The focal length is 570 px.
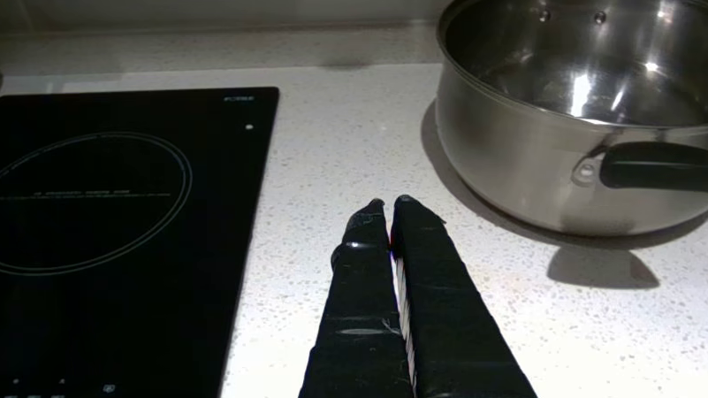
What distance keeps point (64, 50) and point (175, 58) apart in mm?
124

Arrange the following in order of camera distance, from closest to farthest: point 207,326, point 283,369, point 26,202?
point 283,369 → point 207,326 → point 26,202

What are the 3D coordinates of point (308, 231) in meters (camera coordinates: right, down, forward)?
(-0.034, 0.025, 0.432)

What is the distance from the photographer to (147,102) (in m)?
0.582

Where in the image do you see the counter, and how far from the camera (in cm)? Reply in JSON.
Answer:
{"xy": [666, 364], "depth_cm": 33.4}

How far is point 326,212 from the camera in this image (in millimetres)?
448

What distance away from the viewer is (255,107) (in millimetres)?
569

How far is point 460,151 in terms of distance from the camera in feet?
1.397

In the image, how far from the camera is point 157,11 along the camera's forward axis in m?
0.618

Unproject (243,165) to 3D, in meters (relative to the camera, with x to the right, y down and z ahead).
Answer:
(-0.096, -0.028, 0.496)

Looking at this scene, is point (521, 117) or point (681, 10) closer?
point (521, 117)

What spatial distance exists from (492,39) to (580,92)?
0.300ft

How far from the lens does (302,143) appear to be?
0.524 meters

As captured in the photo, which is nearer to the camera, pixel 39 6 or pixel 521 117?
pixel 521 117

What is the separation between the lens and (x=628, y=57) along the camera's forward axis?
0.507 metres

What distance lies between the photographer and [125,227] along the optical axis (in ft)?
1.437

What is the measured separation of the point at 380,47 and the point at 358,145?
0.164m

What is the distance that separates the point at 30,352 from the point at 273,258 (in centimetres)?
16.8
